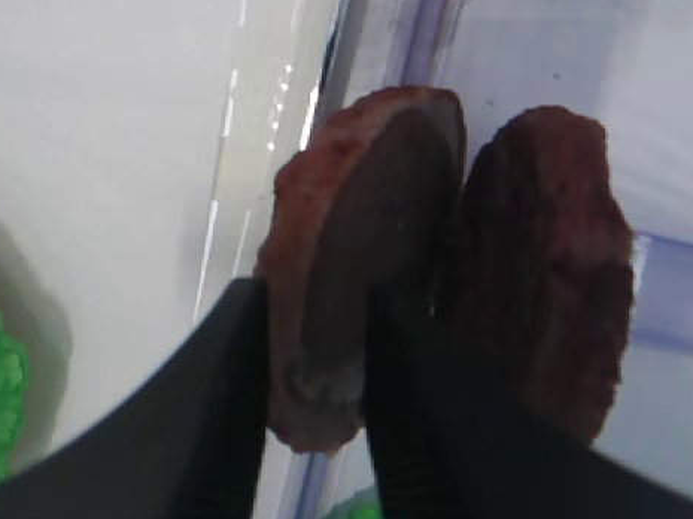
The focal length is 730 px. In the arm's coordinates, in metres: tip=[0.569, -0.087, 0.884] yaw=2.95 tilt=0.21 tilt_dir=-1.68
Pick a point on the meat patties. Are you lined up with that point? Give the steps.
Meat patties: pixel (362, 261)
Spot straight below the gripper: (316, 307)
Error right in the picture ≈ 0.008 m
Error up in the picture ≈ 0.005 m
Picture right, in the arm's axes = (cos(yaw), sin(yaw)) = (cos(2.95), sin(2.95)) = (-0.982, 0.190)
Picture up, in the arm's axes = (-sin(yaw), cos(yaw)) = (-0.190, -0.982)
Move = error right × picture right + error up × picture up = 0.008 × (-0.982, 0.190) + 0.005 × (-0.190, -0.982) = (-0.009, -0.003) m
New position = tip + move = (0.569, -0.087) + (-0.009, -0.003) = (0.560, -0.090) m
Distance to move = √((-0.009)² + (-0.003)²) = 0.009 m
Lined up (within 0.02 m)? 0.009 < 0.02, so yes
